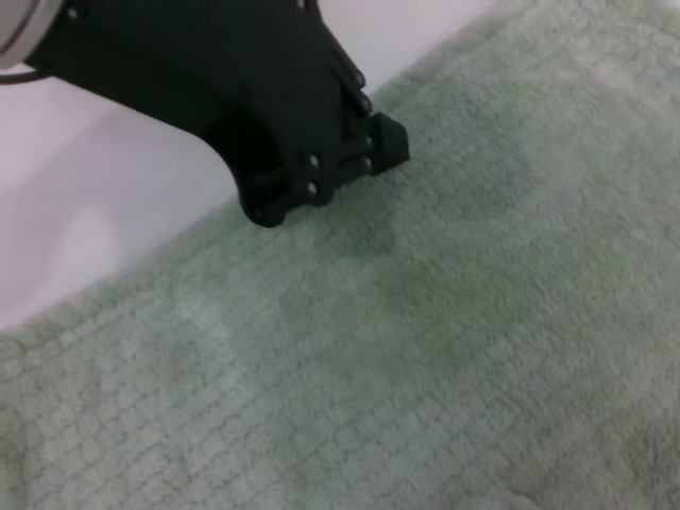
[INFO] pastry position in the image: Pastry not found.
